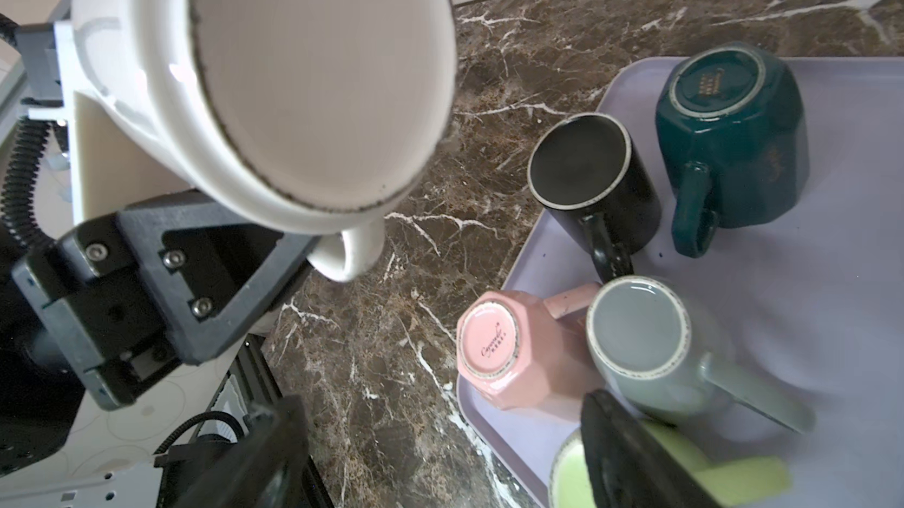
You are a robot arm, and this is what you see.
[request] Say which of the light green mug at column 567, row 483 and the black mug at column 585, row 170 is closer to the gripper's fingertips.
[reply] The light green mug.
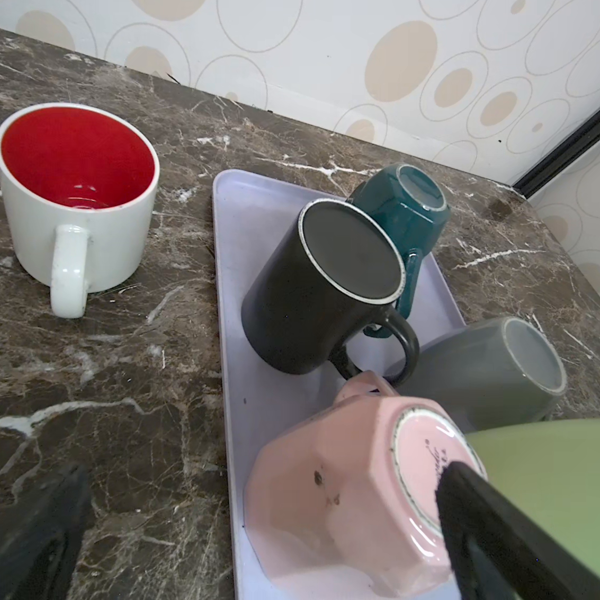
[request] Say which of the pink mug at column 335, row 493 and the grey mug at column 483, row 371 is closer to the gripper's fingertips.
[reply] The pink mug.
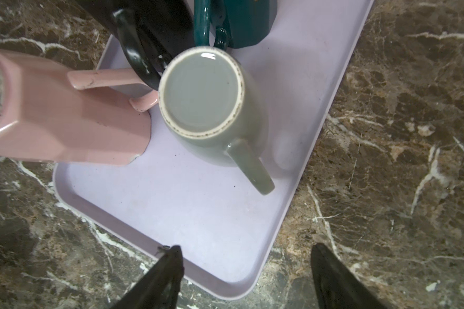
[request] Say which of the pink mug at column 65, row 120 and the lilac tray at column 214, row 215 is closer to the gripper's fingertips.
[reply] The lilac tray.
